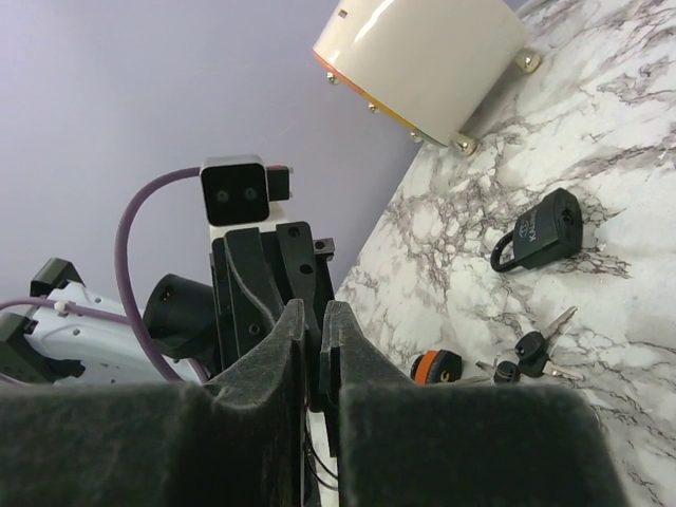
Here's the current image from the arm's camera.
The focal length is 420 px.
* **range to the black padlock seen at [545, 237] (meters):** 0.321
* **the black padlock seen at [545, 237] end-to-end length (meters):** 0.083
